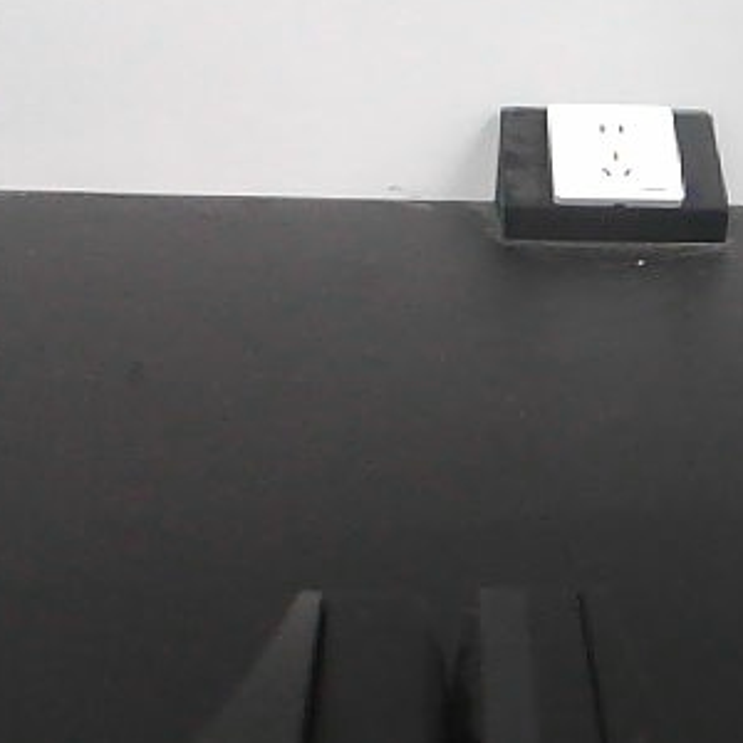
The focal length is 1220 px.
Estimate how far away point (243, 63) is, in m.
0.83
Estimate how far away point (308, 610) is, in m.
0.11
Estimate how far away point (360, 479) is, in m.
0.51
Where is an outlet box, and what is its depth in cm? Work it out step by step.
Position in the image: (615, 149)
Edges: (551, 156), (677, 156)
Size in the image = 677 - 551 = 126 px
Actual size ≈ 8.4 cm
Distance = focal length · actual size / size in the image = 1220 · 8.4 / 126 = 81.3 cm
